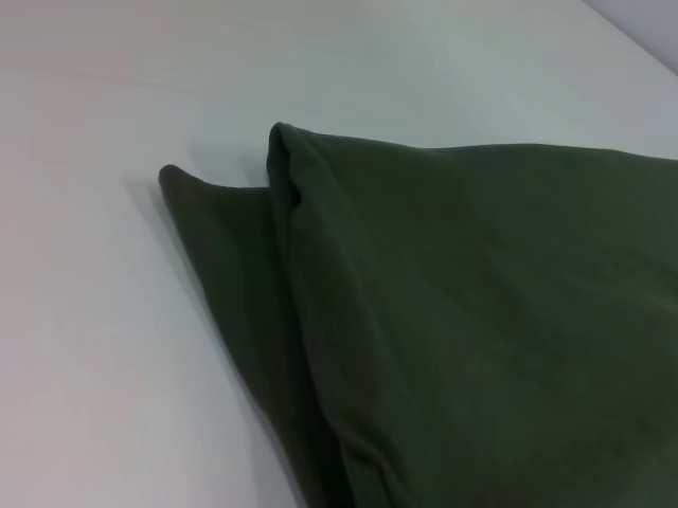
The estimated depth of the shirt at (x=477, y=319) from the camera is 31 cm.
The camera sees the spot at pixel (x=588, y=364) at a depth of 32 cm.
Measured from the camera, the spot at pixel (x=87, y=133) is 32 cm away.
The camera is separated from the spot at pixel (x=323, y=223) by 29 cm.
The distance from the camera to the spot at pixel (x=555, y=452) is 27 cm.
